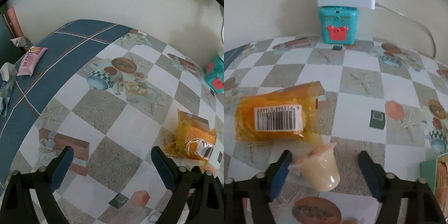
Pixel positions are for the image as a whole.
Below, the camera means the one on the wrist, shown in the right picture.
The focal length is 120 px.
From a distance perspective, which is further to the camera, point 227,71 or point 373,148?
point 227,71

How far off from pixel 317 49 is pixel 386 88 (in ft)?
0.524

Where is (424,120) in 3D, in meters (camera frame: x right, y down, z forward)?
(0.138, 0.011, 0.146)

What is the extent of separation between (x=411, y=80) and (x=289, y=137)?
8.68 inches

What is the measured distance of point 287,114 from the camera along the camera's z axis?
103 mm

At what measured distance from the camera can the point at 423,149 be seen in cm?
12.5

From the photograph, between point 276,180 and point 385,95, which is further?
point 385,95

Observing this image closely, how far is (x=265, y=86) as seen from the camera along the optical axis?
17.2 cm

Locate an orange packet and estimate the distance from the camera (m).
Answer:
[277,115], 0.102 m

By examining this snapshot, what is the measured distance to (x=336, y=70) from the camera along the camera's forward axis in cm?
18.9

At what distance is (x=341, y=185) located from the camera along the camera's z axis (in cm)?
10.6

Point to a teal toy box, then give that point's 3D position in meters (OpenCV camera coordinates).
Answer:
(337, 26), at (0.008, -0.172, 0.193)

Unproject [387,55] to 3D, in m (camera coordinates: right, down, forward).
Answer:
(0.114, -0.125, 0.224)

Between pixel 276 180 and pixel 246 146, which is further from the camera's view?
pixel 246 146

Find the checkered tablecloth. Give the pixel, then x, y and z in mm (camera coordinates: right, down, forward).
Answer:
(360, 103), at (33, -11, 156)

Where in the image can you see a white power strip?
(345, 0)

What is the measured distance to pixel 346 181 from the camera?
0.357ft

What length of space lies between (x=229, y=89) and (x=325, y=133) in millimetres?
226

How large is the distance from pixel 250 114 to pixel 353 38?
24.2 cm

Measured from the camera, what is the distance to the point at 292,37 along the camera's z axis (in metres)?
0.262

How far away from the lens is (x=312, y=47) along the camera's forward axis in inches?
9.04
